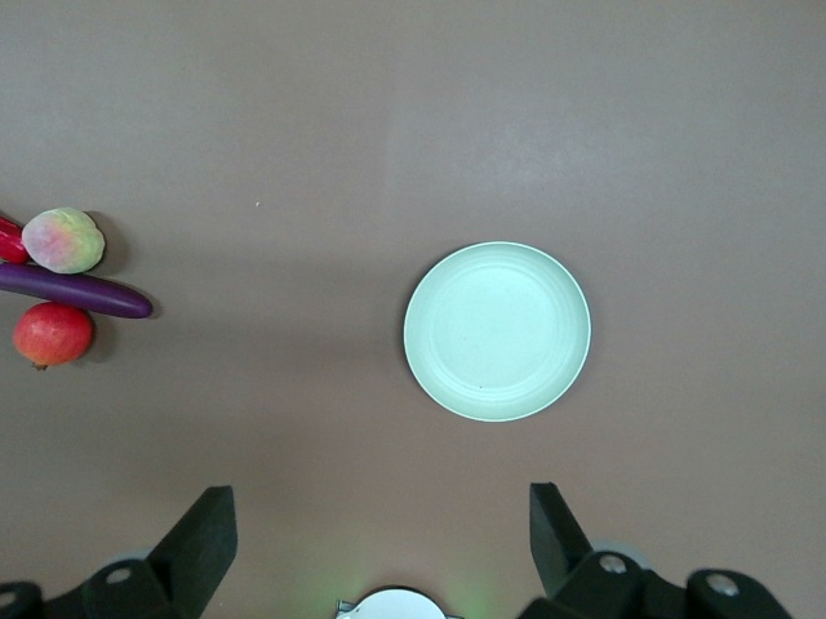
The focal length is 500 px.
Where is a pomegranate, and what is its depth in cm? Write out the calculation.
Location: (53, 333)
Opposite edges: (31, 360), (75, 308)
Size in the image = sqrt((75 - 31)^2 + (360 - 308)^2) = 68 px
Actual size: about 7.7 cm
Depth = focal length * actual size / size in the image = 500 * 7.7 / 68 = 56.6 cm
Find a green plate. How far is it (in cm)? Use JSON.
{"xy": [497, 332], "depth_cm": 62.5}
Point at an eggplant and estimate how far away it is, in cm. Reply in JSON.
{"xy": [78, 293], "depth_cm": 60.2}
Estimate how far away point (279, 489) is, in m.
0.691
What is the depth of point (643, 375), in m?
0.636
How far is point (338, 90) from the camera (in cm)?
57.9
